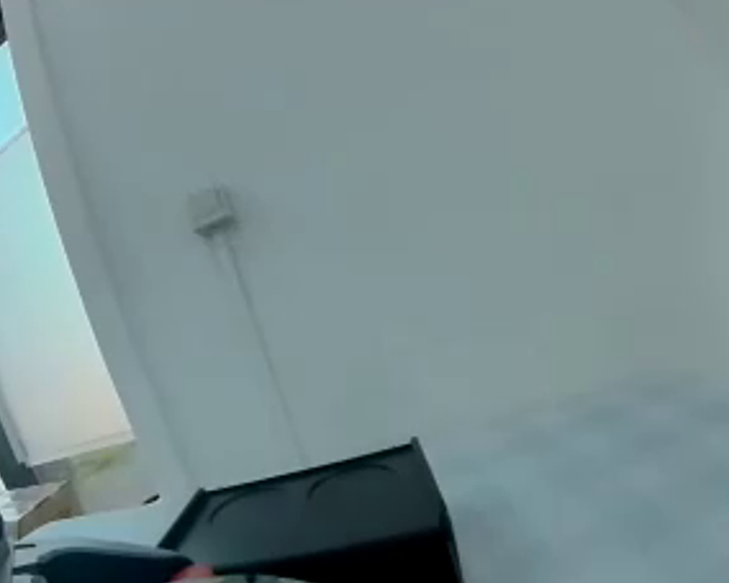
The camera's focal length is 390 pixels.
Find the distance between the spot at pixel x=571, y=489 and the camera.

0.330 m.

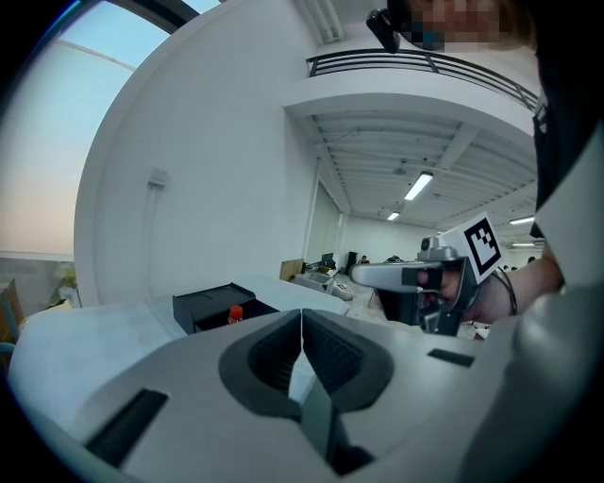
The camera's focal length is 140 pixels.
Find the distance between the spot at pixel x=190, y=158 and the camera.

0.585 m.

